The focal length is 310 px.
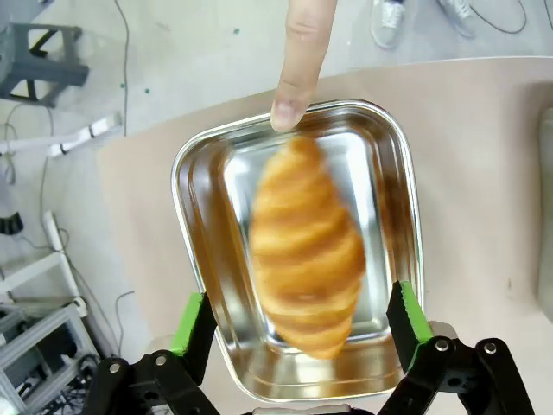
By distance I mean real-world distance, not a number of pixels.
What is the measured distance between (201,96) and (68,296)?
4.337 ft

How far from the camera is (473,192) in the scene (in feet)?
0.616

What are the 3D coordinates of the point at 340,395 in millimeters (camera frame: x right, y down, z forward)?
(43, 124, 185)

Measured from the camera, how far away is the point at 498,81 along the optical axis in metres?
0.164

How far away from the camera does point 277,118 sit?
0.144 m

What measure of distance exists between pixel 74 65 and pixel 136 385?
5.035 ft

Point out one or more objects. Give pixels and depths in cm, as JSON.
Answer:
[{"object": "bread", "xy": [304, 251], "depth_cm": 16.3}, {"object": "container", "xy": [199, 251], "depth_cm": 18.3}]

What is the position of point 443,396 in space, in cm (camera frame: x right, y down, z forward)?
(16.0, 17.6, 23.4)

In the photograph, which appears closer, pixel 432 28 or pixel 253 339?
pixel 253 339

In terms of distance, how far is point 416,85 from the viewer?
0.178m

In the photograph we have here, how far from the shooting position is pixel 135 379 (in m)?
0.088

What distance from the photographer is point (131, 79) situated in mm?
1152

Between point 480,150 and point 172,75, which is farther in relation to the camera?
point 172,75

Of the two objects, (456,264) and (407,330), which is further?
(456,264)

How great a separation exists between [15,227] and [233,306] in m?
2.025

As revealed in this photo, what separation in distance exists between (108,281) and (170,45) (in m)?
1.141

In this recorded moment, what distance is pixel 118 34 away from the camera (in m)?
1.114

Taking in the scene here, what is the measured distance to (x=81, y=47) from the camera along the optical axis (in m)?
1.160
